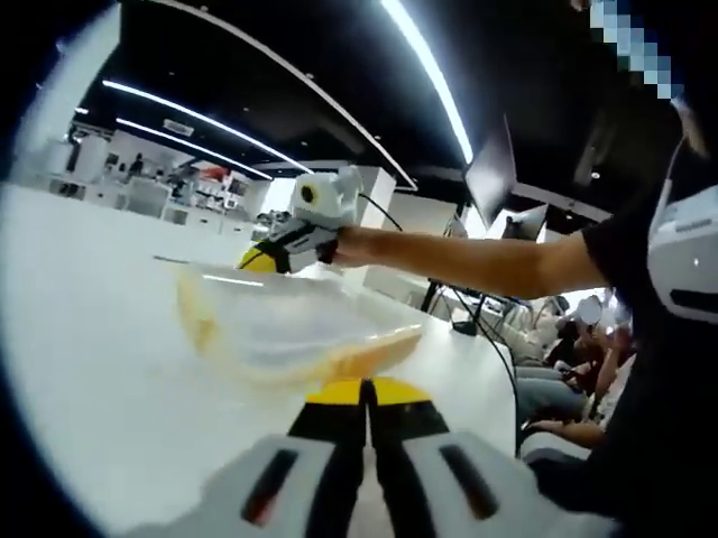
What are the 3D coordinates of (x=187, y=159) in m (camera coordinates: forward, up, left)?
(4.245, 2.731, 4.397)

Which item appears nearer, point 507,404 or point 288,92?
point 507,404

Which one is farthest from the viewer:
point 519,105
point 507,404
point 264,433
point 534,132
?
point 534,132

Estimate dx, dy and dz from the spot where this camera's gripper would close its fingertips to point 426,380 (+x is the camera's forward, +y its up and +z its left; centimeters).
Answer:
(15.5, -9.8, -8.7)

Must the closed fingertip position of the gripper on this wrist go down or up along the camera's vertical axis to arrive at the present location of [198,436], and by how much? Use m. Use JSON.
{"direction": "down", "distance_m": 0.049}

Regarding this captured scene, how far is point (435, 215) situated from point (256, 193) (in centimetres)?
433.8

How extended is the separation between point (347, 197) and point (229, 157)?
653.2cm

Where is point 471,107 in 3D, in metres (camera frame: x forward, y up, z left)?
(2.065, 1.886, -1.272)

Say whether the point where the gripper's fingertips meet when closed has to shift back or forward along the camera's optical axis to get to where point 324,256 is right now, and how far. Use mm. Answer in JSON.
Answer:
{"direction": "forward", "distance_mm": 184}

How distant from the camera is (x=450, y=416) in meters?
0.201

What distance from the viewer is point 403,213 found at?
537.0 centimetres

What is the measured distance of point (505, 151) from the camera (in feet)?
2.576

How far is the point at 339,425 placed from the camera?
0.214 feet

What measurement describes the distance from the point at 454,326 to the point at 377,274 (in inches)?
188.43

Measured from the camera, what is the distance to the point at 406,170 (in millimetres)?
4550

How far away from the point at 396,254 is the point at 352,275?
4551 millimetres

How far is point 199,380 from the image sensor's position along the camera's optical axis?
0.440 feet

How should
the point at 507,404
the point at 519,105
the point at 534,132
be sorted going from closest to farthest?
the point at 507,404, the point at 519,105, the point at 534,132

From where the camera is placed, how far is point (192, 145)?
418.7 cm

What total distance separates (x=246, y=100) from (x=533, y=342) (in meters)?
5.245

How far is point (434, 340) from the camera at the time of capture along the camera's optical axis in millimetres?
484

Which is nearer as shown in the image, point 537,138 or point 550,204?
point 537,138

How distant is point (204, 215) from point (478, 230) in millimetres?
4750

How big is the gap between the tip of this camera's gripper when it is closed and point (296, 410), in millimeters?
83

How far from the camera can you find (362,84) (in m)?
2.283

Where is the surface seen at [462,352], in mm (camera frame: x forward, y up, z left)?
(451, -180, -214)

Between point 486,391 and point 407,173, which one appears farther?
point 407,173
